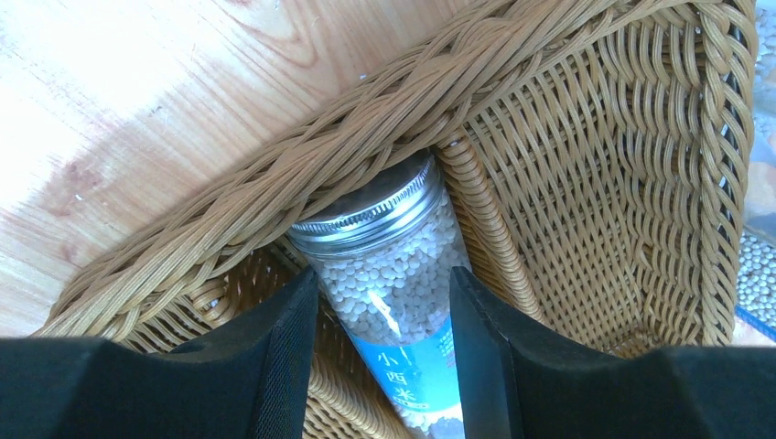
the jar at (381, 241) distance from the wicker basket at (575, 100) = 12cm
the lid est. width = 2cm
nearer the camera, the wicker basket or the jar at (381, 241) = the jar
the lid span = 5cm
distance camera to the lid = 12cm
